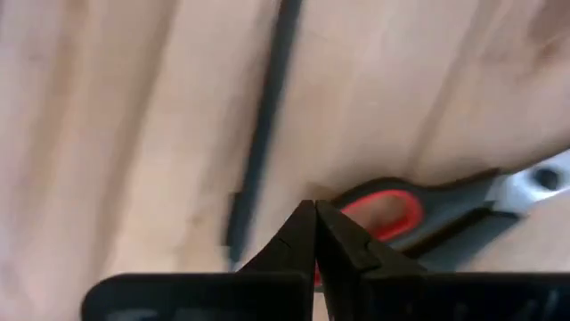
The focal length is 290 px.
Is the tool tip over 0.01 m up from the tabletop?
yes
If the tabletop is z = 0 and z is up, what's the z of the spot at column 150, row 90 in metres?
approx. 0.000 m
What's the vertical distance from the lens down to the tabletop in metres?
approx. 0.134 m
